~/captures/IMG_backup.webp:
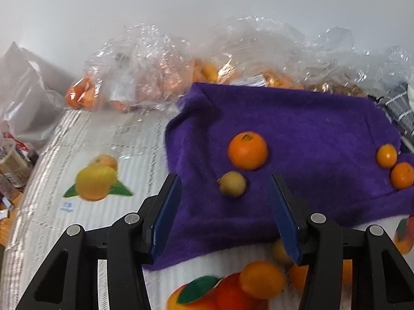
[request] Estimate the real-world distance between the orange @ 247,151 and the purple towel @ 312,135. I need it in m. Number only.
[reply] 0.127
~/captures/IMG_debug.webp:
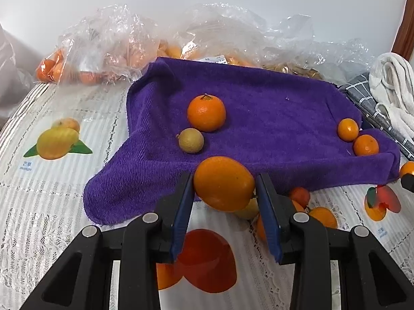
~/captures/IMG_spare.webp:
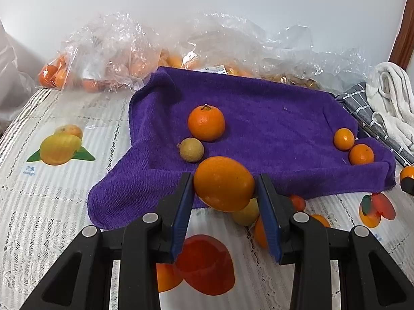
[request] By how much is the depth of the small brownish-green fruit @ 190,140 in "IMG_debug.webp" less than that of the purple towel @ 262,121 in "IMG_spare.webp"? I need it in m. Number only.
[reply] 0.111
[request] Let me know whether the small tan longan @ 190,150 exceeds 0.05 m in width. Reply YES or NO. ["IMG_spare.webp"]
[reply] NO
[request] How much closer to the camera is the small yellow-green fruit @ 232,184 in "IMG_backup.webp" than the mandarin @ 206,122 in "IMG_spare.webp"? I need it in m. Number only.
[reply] 0.032
